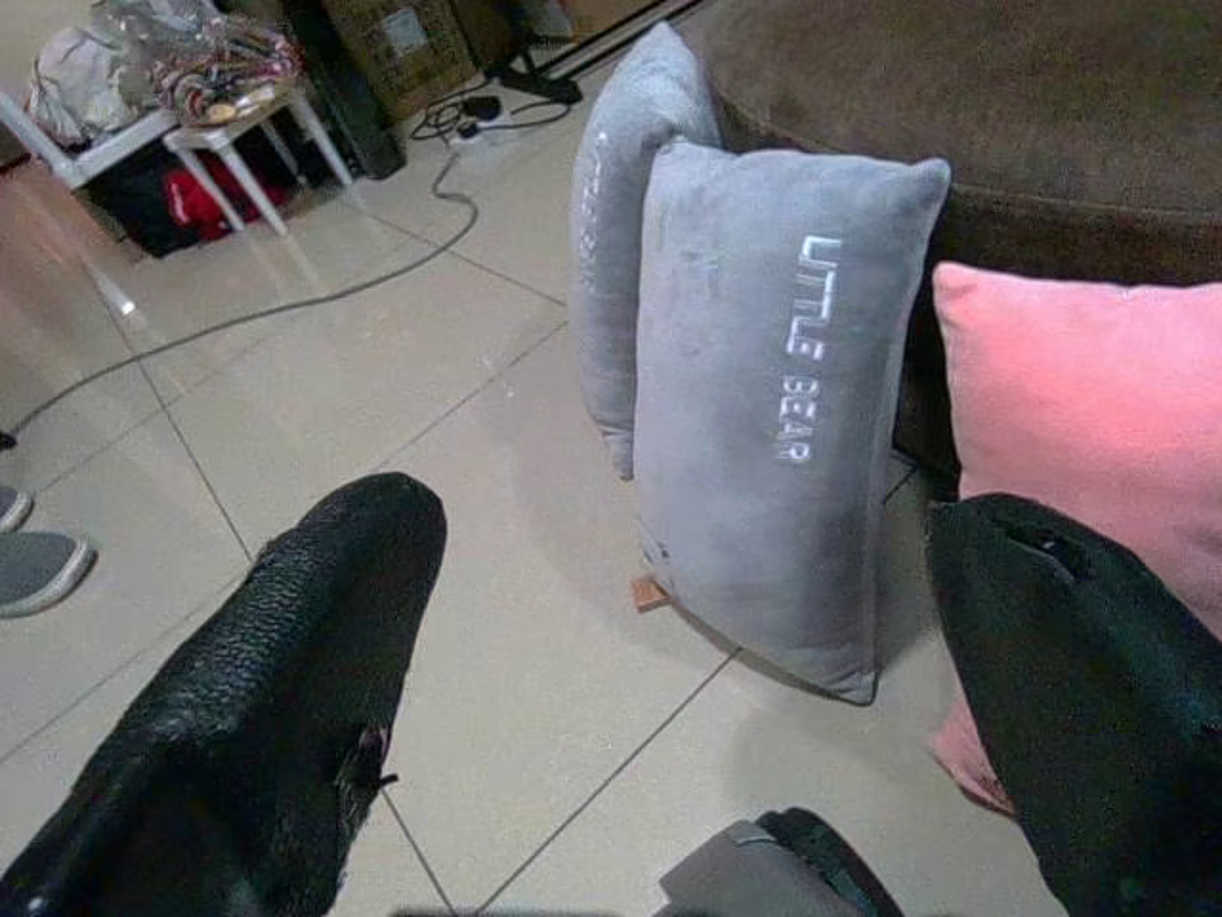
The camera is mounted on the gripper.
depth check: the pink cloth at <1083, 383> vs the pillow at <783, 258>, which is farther The pillow is deeper.
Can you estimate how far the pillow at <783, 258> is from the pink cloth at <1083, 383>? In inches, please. I'd say 7.3 inches.
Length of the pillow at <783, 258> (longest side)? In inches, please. It comes to about 15.1 inches.
